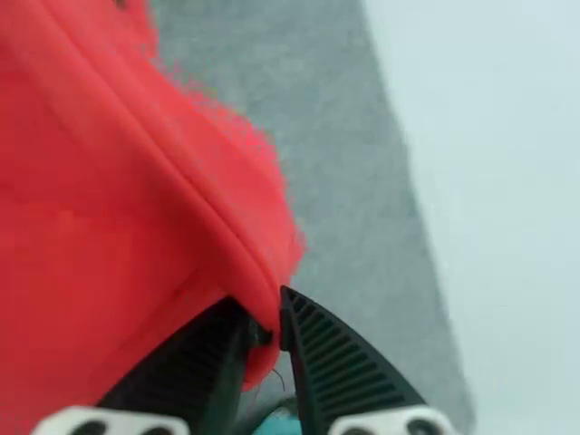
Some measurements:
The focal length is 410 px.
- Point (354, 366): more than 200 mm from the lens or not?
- no
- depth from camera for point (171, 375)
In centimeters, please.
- 8.8 cm
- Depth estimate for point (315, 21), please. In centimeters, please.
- 27.7 cm
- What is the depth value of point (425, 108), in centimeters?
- 38.9 cm
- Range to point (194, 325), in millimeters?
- 108 mm
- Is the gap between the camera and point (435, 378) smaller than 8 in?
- no
